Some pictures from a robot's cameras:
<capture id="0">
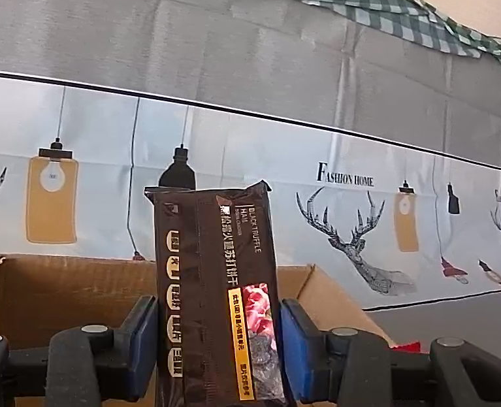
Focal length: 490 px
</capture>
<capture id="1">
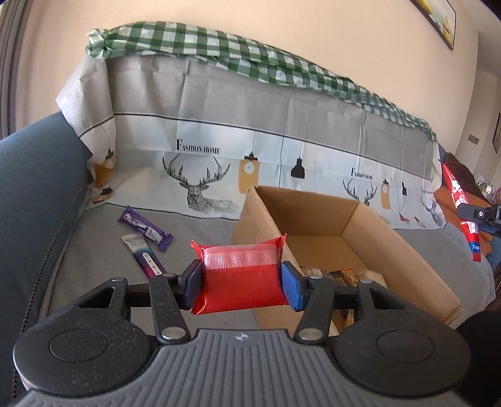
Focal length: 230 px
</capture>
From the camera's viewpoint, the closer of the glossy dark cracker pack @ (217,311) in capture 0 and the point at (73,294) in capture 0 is the glossy dark cracker pack @ (217,311) in capture 0.
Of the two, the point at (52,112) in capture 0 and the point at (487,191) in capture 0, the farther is the point at (487,191) in capture 0.
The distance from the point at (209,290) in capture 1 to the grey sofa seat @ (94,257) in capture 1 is 12 inches.
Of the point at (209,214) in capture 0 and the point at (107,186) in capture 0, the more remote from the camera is the point at (107,186) in capture 0.
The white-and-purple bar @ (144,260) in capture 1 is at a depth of 13 inches.
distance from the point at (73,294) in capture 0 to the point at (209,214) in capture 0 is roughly 8 inches
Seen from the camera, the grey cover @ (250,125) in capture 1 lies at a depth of 25 inches.
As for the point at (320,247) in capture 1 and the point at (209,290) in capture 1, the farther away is the point at (320,247) in capture 1.
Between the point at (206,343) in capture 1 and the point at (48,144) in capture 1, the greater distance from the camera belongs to the point at (48,144) in capture 1.
